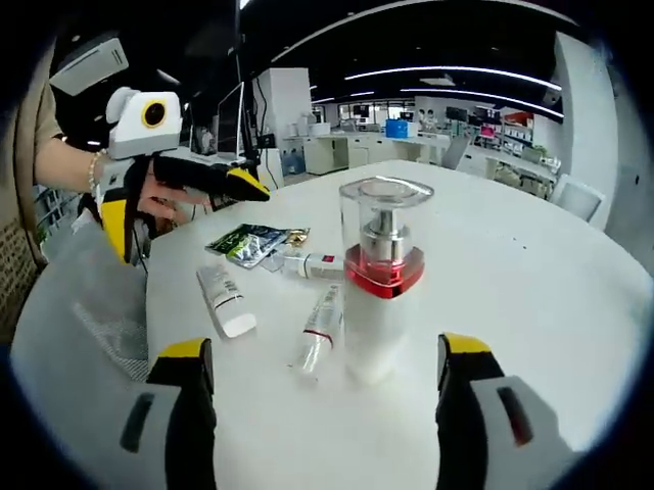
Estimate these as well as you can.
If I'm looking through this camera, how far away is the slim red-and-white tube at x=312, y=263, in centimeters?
28.3 cm or so.

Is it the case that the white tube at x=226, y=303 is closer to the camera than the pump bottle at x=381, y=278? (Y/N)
N

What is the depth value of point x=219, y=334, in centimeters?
The camera is 21.8 cm from point x=219, y=334.

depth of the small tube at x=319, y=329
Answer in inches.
I'd estimate 7.4 in.

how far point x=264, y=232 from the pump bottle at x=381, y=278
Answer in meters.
The distance is about 0.362 m.

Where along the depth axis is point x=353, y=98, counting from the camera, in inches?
Depth: 191.4 in.

